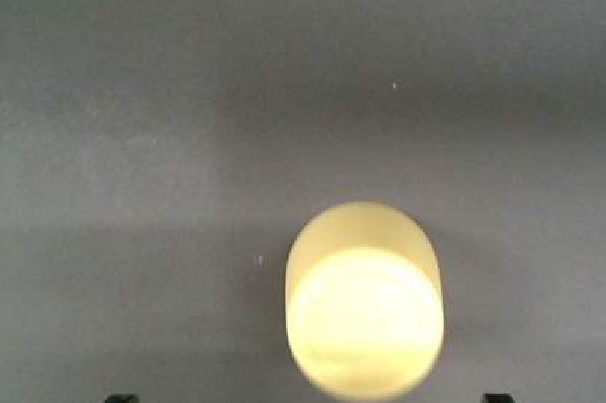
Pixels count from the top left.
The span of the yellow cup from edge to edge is 0.06 m.
